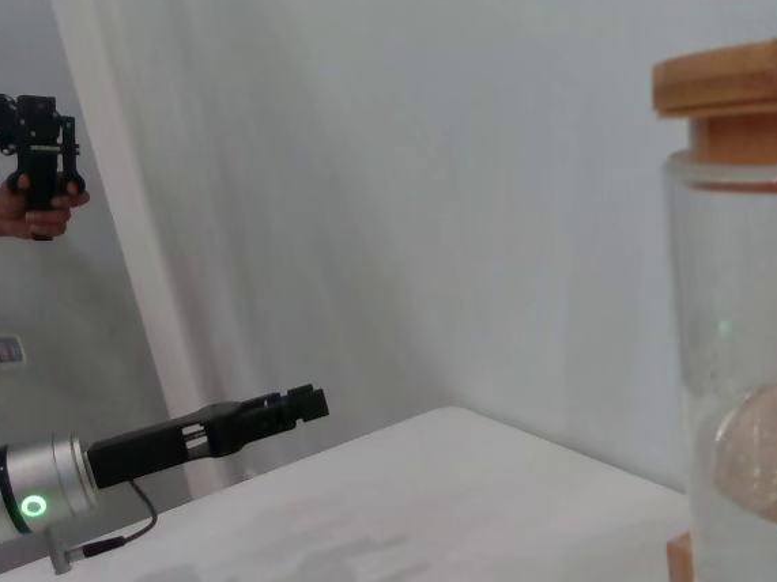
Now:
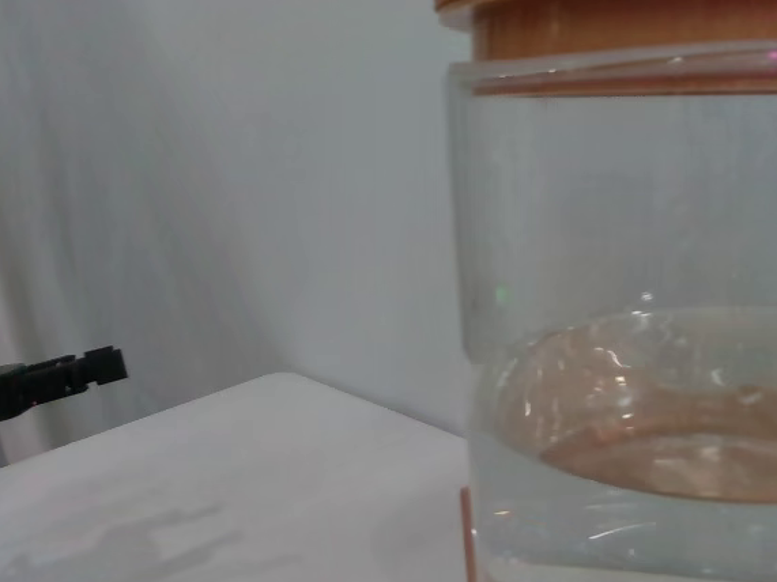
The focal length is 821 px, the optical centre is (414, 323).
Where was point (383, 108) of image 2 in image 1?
[548, 147]
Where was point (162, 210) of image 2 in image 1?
[333, 255]
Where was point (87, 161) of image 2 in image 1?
[263, 213]
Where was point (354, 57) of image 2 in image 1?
[518, 102]
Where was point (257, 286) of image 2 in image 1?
[425, 323]
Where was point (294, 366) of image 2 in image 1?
[462, 400]
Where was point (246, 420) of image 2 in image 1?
[422, 453]
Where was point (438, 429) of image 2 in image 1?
[613, 461]
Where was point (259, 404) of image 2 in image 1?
[431, 437]
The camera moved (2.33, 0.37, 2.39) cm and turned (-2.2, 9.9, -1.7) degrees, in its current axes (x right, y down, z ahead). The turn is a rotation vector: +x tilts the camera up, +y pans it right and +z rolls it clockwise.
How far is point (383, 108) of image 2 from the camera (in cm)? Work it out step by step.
In image 1: (548, 147)
Lens distortion: small
With the camera's turn undone = (548, 147) rotated by (2.2, -9.9, 1.7) degrees = (411, 118)
Shift in x = 411 - 383 = 28 px
Pixels from centre = 411 - 414 = -3 px
Depth = (focal length * move right - pixels from centre * move ahead) / shift = (821 * 2.33 - (-3) * 2.39) / 28 = (1912.93 - (-7.17)) / 28 = 1920.1 / 28 = 68.6 cm
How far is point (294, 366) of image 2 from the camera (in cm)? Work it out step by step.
In image 1: (462, 400)
Lens distortion: small
With the camera's turn undone = (462, 400) rotated by (2.2, -9.9, 1.7) degrees = (318, 368)
Shift in x = 318 - 294 = 24 px
Pixels from centre = 318 - 414 = -96 px
Depth = (focal length * move right - pixels from centre * move ahead) / shift = (821 * 2.33 - (-96) * 2.39) / 24 = (1912.93 - (-229.44)) / 24 = 2142.37 / 24 = 89.3 cm
